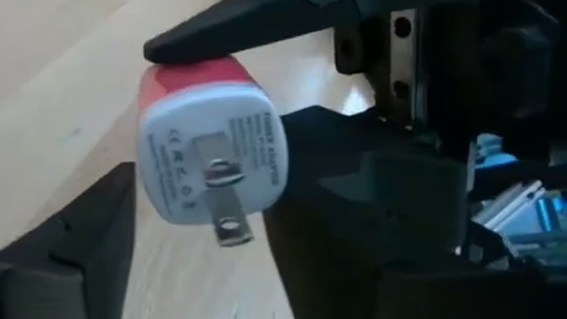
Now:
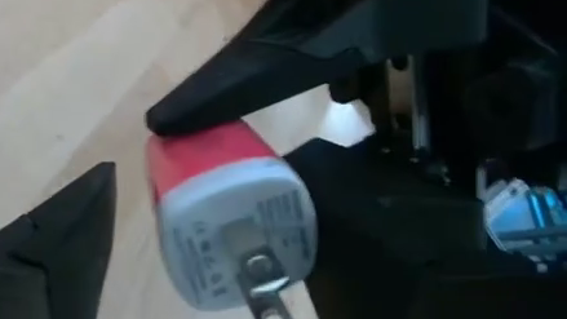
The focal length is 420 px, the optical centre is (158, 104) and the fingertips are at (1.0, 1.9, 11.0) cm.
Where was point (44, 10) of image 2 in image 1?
[62, 2]
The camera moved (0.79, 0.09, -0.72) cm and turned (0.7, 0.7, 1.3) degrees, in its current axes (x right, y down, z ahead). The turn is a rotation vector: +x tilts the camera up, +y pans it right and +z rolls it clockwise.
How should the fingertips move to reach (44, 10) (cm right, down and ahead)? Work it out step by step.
Same point in image 1: (62, 2)
Lens distortion: small
Corrected for the turn = (62, 2) rotated by (-0.7, -0.7, -1.3) degrees = (55, 9)
Disparity in x = 55 - 44 = 11 px
Pixels from centre = 55 - 158 = -103 px
Depth = (focal length * move right - pixels from centre * move ahead) / disparity = (420 * 0.79 - (-103) * (-0.72)) / 11 = (331.8 - 74.16) / 11 = 257.64 / 11 = 23.4 cm
Right of the camera = (x - centre x) * depth / focal length = (44 - 158) * 23.4 / 420 = -6.4 cm
Down from the camera = (y - centre y) * depth / focal length = (10 - 104) * 23.4 / 420 = -5.2 cm
Offset = (right, down, depth) - fingertips = (-6.4, -5.2, 23.4) - (1.0, 1.9, 11.0) = (-7.4, -7.1, 12.4) cm
Is that point where the fingertips would close? no
